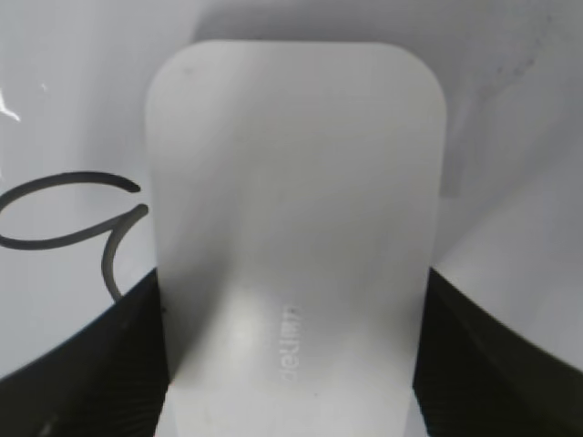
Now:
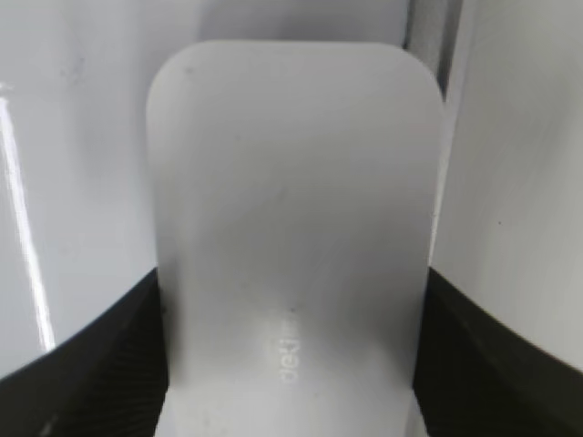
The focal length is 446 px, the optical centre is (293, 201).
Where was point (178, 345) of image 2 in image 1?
moved
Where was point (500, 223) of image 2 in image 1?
out of view
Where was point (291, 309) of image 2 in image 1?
moved
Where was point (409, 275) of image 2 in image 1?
moved
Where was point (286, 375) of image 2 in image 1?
moved
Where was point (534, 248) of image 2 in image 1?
out of view
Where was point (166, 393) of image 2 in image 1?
on the gripper
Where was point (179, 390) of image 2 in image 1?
moved
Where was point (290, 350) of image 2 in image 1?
moved
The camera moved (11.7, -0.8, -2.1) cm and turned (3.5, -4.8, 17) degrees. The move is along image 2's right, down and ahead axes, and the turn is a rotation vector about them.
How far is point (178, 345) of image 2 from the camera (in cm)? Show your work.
Same point in image 1: it moved, so can't triangulate
Depth ≈ 10.4 cm
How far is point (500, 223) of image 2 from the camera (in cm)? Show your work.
Same point in image 1: out of view, so can't triangulate
Depth ≈ 16.5 cm
